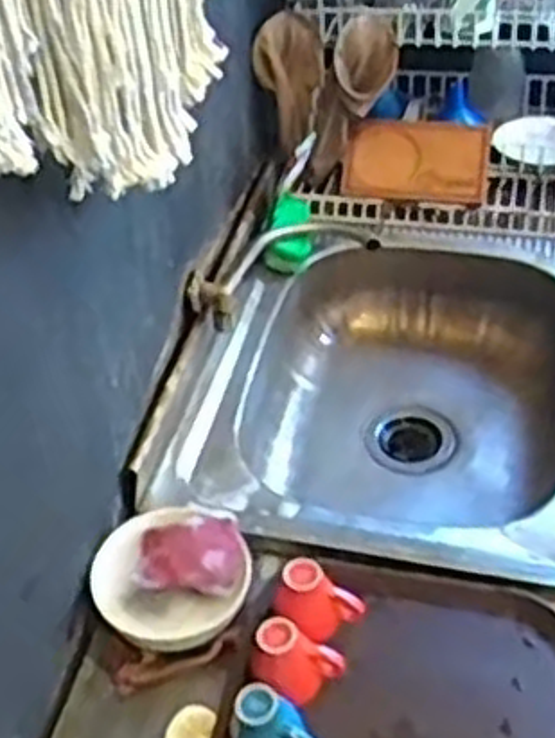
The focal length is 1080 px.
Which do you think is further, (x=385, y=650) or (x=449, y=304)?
(x=449, y=304)

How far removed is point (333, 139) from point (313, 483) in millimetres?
473

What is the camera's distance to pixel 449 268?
1421 millimetres

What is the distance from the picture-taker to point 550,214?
1.426 m

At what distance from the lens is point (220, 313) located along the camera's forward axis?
1.221 m

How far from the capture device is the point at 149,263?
1.088 metres

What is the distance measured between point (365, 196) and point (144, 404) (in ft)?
1.634

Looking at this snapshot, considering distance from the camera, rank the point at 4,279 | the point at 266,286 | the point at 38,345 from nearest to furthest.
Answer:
the point at 4,279
the point at 38,345
the point at 266,286

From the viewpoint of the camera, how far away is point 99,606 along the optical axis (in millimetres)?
997

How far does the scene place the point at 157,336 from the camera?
1127 millimetres

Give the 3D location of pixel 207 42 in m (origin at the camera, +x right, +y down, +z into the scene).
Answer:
(-0.063, -0.295, 0.945)

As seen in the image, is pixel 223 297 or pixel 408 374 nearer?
pixel 223 297

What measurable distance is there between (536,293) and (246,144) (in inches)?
16.48

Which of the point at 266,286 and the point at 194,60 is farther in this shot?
the point at 266,286

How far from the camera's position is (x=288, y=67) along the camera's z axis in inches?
54.26

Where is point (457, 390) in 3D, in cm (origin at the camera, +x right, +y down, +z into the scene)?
(23.0, 2.6, 140.6)

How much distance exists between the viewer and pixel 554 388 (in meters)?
1.443

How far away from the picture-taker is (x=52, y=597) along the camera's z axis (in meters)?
0.934

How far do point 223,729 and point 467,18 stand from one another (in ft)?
3.006

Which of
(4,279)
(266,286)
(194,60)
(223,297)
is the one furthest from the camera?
(266,286)

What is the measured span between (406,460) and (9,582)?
0.597 meters

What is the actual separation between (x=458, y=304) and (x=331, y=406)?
0.753 ft

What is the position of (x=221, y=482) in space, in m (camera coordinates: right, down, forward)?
(-0.059, 0.118, 1.156)
